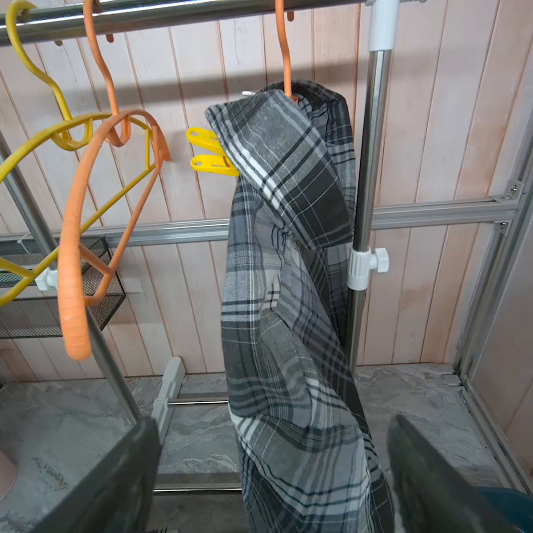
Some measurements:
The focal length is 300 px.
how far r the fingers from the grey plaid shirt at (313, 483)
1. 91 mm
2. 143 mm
2
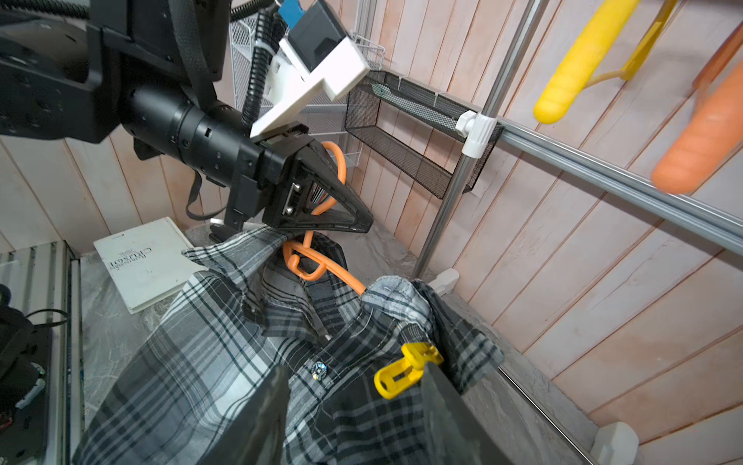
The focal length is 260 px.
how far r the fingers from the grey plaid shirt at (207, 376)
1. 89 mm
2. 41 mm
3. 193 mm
3
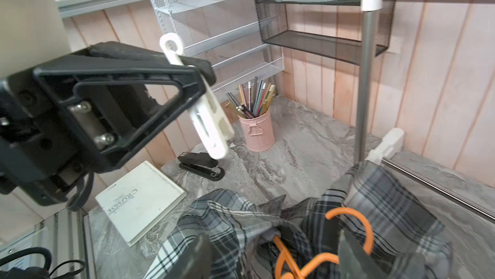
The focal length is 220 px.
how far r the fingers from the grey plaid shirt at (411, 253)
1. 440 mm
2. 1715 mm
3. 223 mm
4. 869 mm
3
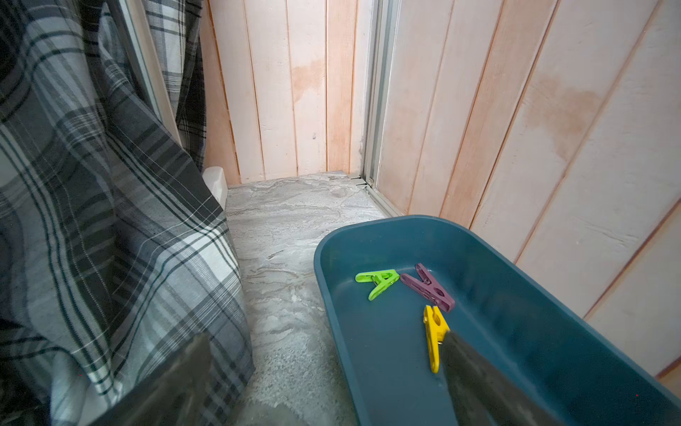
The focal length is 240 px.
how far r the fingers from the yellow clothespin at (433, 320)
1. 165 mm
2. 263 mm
1
